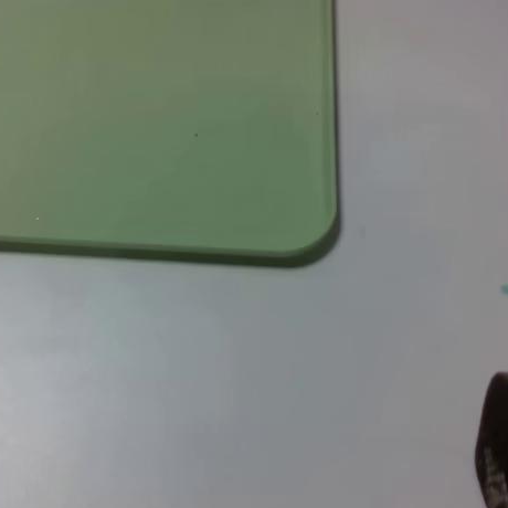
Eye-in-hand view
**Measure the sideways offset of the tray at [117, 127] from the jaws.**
54 millimeters to the left

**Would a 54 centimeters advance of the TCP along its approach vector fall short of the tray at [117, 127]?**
no

